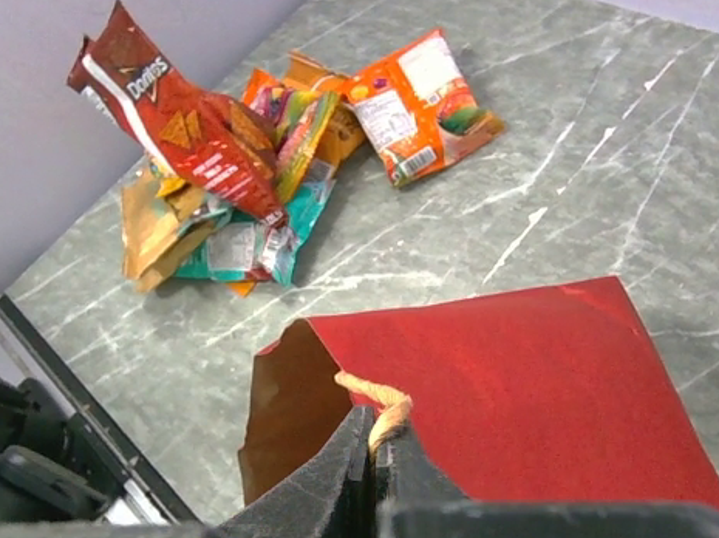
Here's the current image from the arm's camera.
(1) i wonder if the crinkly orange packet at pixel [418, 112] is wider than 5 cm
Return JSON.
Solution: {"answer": true}
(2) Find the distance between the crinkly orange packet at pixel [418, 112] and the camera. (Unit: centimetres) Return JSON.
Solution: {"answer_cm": 63}
